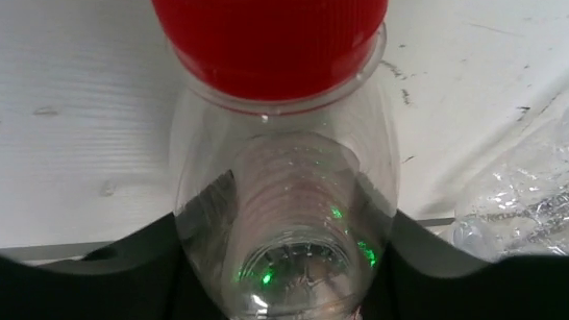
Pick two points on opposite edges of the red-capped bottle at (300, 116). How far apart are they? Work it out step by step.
Actual size ≈ 7.7 cm
Endpoints: (174, 119), (386, 114)
Size in the image = √((386 − 174)² + (119 − 114)²) = 212 px
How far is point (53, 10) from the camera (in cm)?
8.8
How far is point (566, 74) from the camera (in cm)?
16.5
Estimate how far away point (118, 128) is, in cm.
12.8
